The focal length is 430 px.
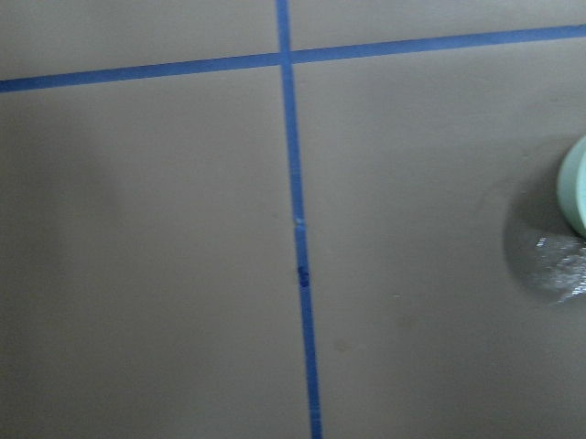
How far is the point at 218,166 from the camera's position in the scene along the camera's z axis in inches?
13.86

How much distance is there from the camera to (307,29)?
0.341 metres

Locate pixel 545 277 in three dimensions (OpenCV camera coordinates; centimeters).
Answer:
(21.2, 4.7, 35.8)

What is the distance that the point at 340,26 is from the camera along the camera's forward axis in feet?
1.118

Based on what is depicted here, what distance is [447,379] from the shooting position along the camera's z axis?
36.7 centimetres

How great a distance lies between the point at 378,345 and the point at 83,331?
0.253m

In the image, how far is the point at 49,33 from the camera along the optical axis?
34.3 cm

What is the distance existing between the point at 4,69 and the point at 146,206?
0.527 ft

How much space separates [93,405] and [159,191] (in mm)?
197

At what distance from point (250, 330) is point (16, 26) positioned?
31.5 cm

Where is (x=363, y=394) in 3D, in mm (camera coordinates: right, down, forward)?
(60, 150, 369)

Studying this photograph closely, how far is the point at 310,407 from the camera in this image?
370mm

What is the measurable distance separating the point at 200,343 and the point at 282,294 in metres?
0.083

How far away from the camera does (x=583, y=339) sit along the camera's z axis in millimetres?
363

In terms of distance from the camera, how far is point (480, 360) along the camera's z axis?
14.39 inches

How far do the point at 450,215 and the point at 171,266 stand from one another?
0.238m

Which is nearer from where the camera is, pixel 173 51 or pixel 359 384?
pixel 173 51

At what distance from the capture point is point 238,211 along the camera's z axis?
0.355 metres

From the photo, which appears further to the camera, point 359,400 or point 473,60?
point 359,400

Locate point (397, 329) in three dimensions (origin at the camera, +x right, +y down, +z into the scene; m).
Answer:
(0.089, 0.092, 0.364)
